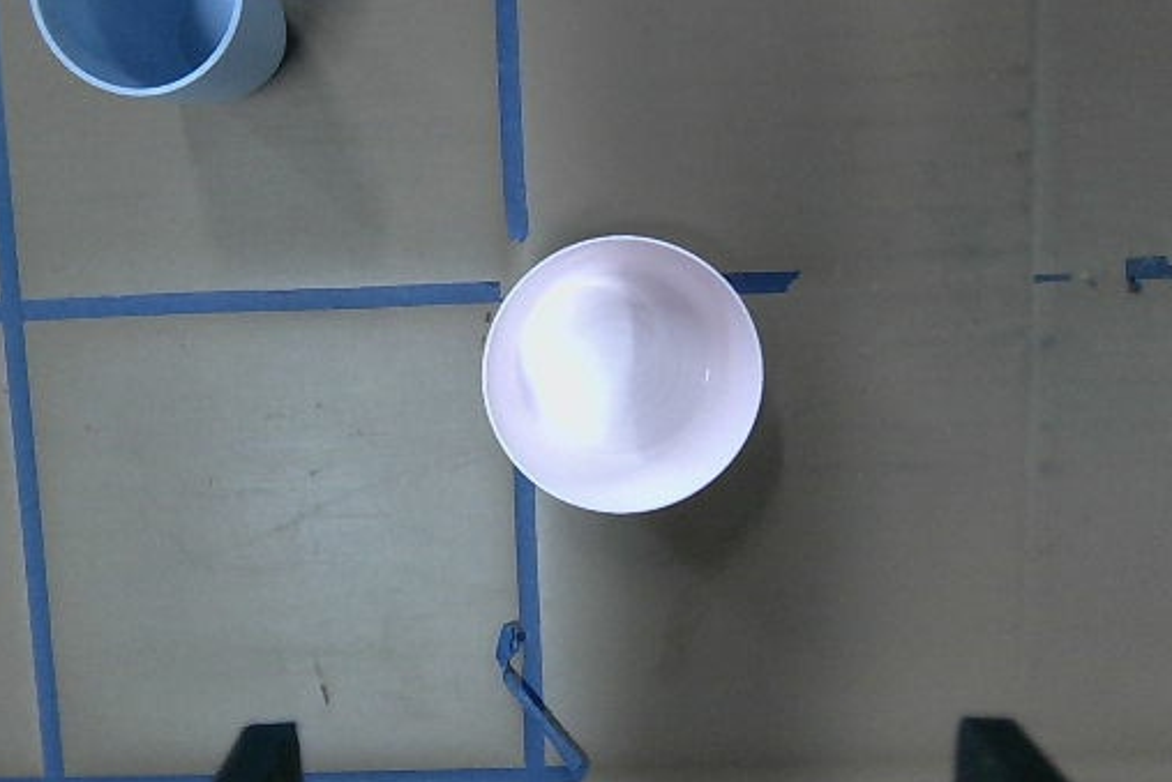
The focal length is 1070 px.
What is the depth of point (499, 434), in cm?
45.8
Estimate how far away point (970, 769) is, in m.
0.140
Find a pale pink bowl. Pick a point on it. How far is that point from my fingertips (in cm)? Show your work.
Where the fingertips would meet: at (633, 731), depth ≈ 16.0 cm
Pale pink bowl: at (621, 377), depth ≈ 49.6 cm
Ahead = object depth - fingertip depth = 49.6 - 16.0 = 33.6 cm
Right of the fingertips ≈ 1.9 cm
Down from the fingertips ≈ -4.2 cm
Distance = √(ahead² + right² + down²) = √(33.6² + 1.9² + (-4.2)²) = 33.9 cm
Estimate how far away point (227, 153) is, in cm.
49.3
